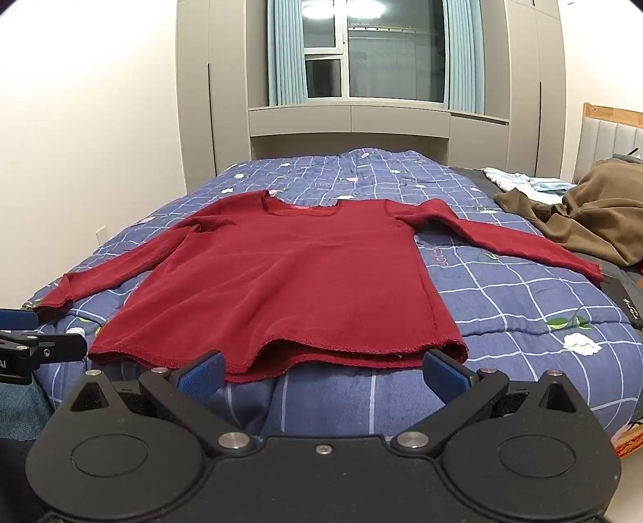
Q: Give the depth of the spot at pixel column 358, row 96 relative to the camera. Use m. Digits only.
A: 2.46
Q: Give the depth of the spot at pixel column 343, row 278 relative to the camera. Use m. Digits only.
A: 0.36
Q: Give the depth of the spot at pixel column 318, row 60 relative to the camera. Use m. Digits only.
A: 2.28
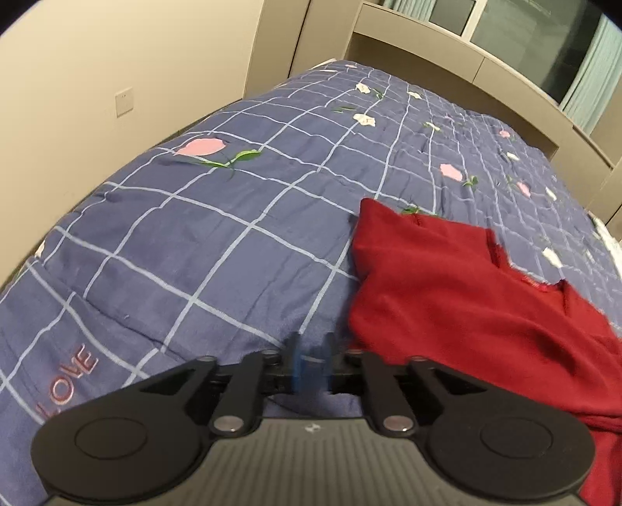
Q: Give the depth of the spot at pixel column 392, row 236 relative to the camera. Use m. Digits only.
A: 0.22
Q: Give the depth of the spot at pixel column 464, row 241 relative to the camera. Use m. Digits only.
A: 0.27
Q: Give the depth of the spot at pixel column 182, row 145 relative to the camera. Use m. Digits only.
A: 0.27
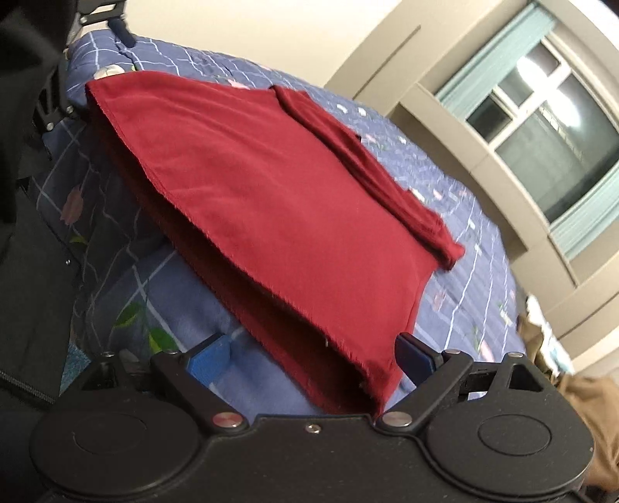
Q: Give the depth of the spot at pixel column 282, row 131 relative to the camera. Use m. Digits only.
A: 0.37
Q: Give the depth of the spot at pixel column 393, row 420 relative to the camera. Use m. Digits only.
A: 0.06
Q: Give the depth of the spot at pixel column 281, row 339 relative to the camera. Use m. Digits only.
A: 0.15
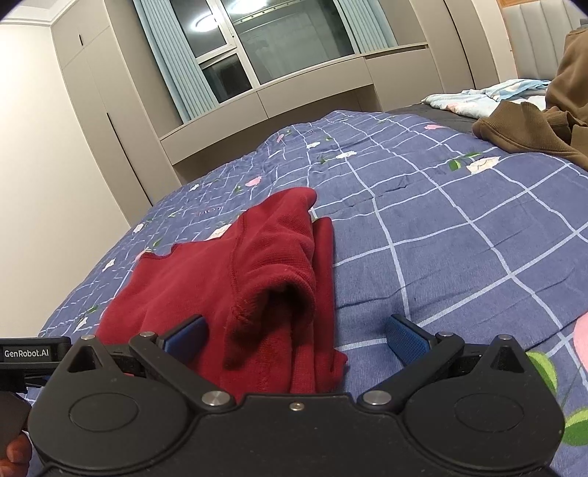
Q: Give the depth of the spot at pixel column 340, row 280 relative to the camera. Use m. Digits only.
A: 0.18
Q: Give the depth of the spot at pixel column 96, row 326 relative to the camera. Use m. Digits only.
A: 0.30
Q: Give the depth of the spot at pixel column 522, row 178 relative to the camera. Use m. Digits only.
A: 0.19
